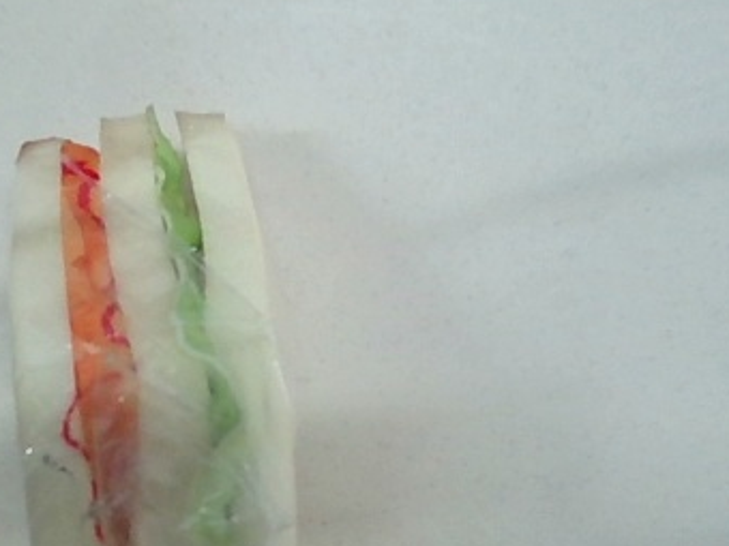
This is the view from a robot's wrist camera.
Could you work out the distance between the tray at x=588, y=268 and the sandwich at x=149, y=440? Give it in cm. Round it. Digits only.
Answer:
14
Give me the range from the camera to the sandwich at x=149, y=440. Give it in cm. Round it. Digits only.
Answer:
11
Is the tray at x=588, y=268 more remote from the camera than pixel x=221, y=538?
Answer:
Yes
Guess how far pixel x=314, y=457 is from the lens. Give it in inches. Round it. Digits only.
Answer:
8
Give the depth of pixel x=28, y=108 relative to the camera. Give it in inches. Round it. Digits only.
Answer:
8
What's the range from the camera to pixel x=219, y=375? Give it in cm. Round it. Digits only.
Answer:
12
